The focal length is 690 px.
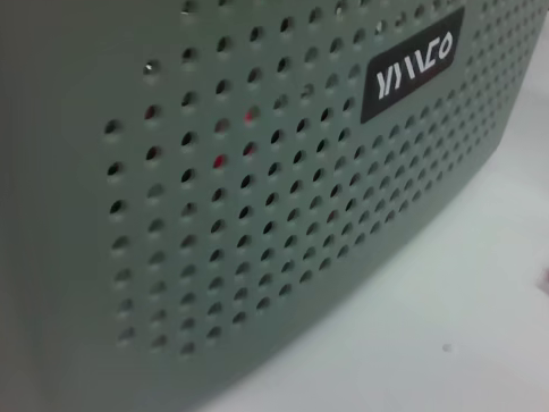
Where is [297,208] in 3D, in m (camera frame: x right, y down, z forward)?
(0.007, 0.001, 0.210)

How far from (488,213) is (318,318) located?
0.417 feet

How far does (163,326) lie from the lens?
188 millimetres

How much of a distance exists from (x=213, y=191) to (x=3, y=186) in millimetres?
58

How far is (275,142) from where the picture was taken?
0.615ft

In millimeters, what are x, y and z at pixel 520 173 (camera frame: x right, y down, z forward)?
(134, -18, 381)

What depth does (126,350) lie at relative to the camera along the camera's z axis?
0.594 feet

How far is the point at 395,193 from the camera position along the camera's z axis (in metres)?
0.261

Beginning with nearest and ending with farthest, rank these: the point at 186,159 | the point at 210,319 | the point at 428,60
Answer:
1. the point at 186,159
2. the point at 210,319
3. the point at 428,60

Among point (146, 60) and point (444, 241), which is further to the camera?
point (444, 241)

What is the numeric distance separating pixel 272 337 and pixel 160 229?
8.6 cm

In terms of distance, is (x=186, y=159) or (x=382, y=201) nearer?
(x=186, y=159)

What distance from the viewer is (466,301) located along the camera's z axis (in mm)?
292

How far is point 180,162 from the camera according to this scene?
0.163 m

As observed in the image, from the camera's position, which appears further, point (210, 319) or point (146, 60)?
point (210, 319)

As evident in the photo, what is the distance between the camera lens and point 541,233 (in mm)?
336

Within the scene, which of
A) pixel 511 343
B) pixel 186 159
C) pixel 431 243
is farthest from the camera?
pixel 431 243

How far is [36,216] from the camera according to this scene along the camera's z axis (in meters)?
0.138

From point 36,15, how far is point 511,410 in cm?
20.7

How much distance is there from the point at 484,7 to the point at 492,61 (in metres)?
0.039

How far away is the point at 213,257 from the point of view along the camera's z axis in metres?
0.190

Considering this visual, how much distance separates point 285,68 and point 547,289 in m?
0.186

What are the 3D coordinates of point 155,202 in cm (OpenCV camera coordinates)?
(-2.8, -0.1, 16.2)
